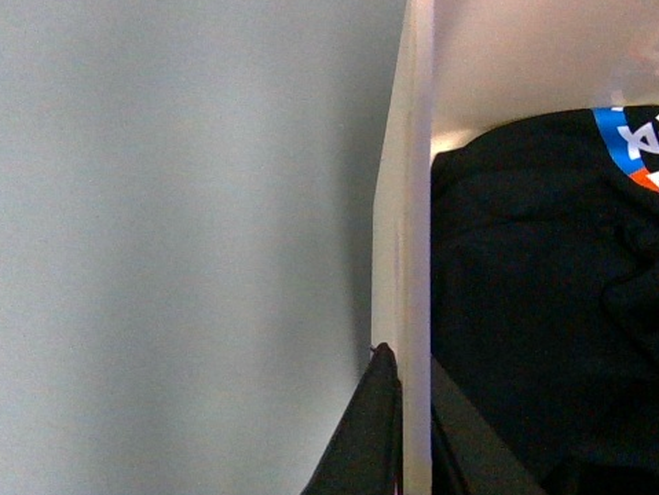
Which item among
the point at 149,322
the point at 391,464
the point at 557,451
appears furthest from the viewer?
the point at 149,322

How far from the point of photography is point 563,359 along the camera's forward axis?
230mm

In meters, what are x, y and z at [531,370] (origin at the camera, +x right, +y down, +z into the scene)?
(0.086, 0.052, 0.230)

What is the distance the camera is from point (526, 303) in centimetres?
23.7

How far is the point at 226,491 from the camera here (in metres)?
0.277

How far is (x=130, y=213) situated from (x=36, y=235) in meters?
0.053

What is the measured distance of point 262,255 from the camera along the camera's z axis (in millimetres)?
301

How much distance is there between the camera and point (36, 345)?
297mm

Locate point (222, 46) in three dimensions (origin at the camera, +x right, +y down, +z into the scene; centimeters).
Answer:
(-6.3, -11.9, 32.7)

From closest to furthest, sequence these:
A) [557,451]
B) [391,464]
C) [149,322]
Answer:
1. [391,464]
2. [557,451]
3. [149,322]

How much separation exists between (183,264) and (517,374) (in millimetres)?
182

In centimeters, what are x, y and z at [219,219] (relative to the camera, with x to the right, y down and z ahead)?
(-6.1, -1.6, 30.7)

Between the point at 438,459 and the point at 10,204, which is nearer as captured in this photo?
the point at 438,459

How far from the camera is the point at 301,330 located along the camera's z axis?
11.43 inches

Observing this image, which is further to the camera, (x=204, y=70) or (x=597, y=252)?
(x=204, y=70)

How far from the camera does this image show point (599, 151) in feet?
0.810

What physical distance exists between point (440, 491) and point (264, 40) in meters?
0.301

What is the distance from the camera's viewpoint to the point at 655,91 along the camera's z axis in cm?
23.7

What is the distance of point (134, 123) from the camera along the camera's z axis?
32.4 centimetres

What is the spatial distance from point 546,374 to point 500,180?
3.41 inches

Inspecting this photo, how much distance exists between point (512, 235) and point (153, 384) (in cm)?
19.6

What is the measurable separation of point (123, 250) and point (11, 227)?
0.065m

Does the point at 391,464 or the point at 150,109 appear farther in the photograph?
the point at 150,109
